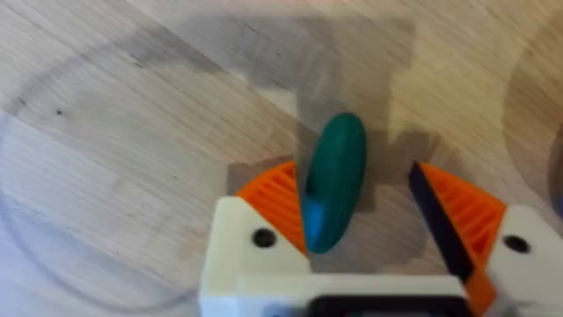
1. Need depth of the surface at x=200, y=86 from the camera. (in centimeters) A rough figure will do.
19 cm
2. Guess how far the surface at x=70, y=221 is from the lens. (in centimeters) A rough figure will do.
20 cm
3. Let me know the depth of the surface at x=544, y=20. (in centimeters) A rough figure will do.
20 cm
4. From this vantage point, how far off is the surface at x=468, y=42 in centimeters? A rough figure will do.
20 cm
